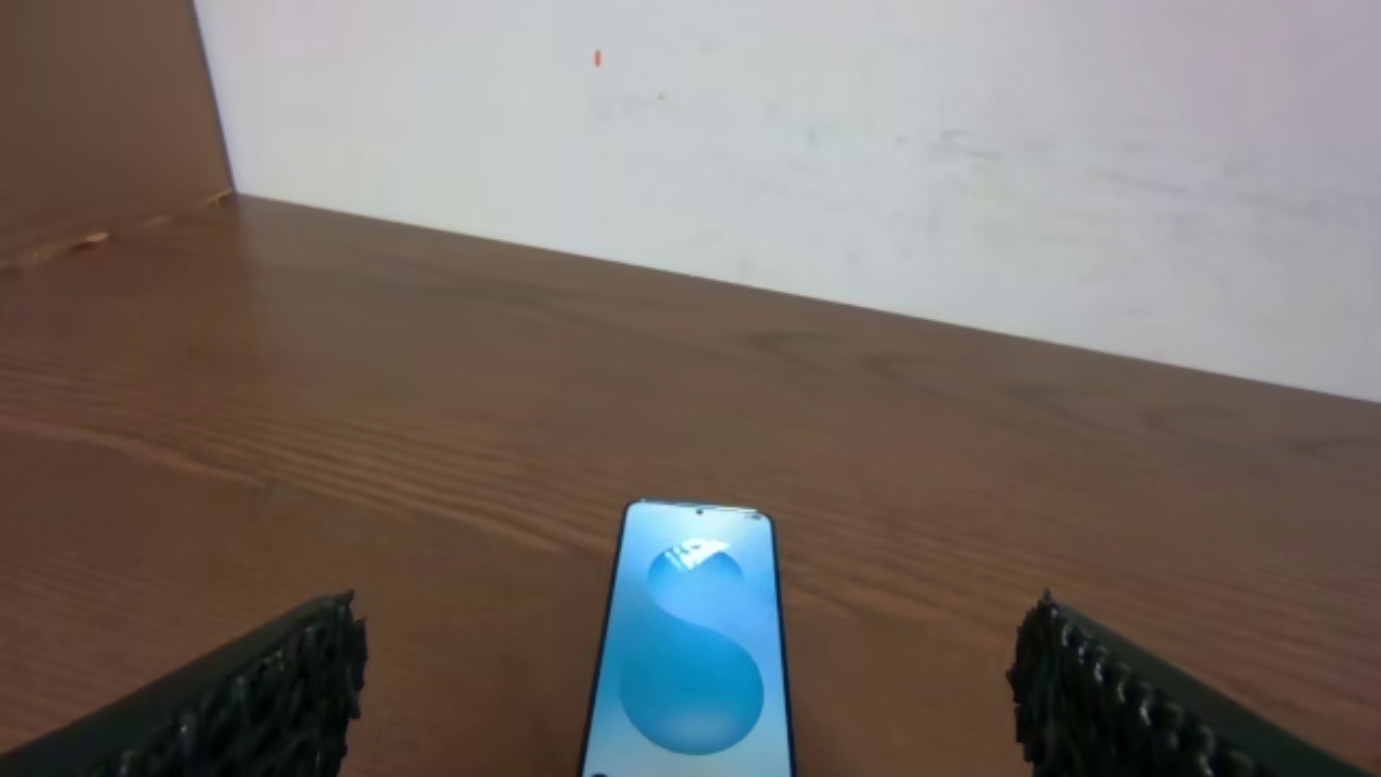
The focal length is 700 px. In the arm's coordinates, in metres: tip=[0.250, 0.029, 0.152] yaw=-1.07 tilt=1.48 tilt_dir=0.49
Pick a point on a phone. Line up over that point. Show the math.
Phone: pixel (687, 719)
Going straight down, the gripper lands: below the image
Offset right in the image ≈ 0.018 m
Offset up in the image ≈ 0.092 m
Image right, in the arm's axes = (cos(yaw), sin(yaw)) = (cos(-1.07), sin(-1.07)) = (0.480, -0.877)
Image up, in the arm's axes = (-sin(yaw), cos(yaw)) = (0.877, 0.480)
Move = offset right × image right + offset up × image up = 0.018 × (0.480, -0.877) + 0.092 × (0.877, 0.480) = (0.089, 0.028) m
Goal = tip + move = (0.250, 0.029) + (0.089, 0.028) = (0.339, 0.057) m
Length of the move = √(0.089² + 0.028²) = 0.093 m
Lined up before the move (within 0.02 m)? 0.093 ≥ 0.02, so no
